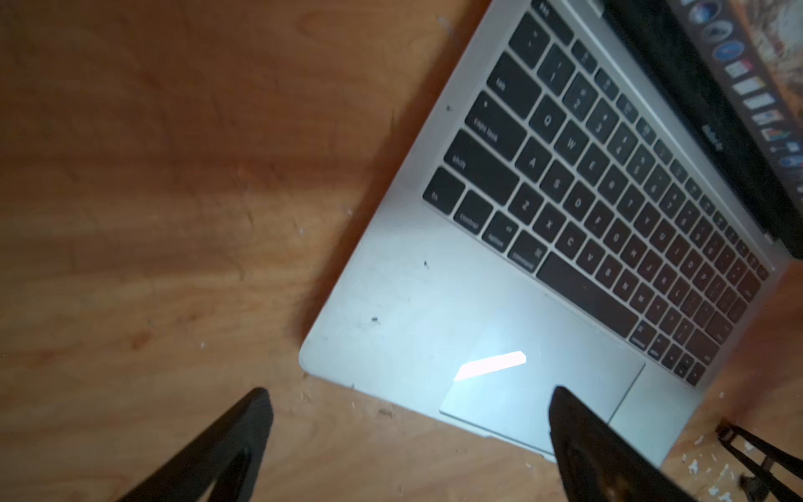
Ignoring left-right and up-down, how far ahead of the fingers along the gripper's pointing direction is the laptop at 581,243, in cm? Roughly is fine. 8 cm.
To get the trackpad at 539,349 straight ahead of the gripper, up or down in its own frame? Down.
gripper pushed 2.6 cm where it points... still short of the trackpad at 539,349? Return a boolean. True
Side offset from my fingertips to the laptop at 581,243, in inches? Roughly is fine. Right by 4 in.
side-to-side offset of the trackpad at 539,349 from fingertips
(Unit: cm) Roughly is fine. Right by 8 cm.
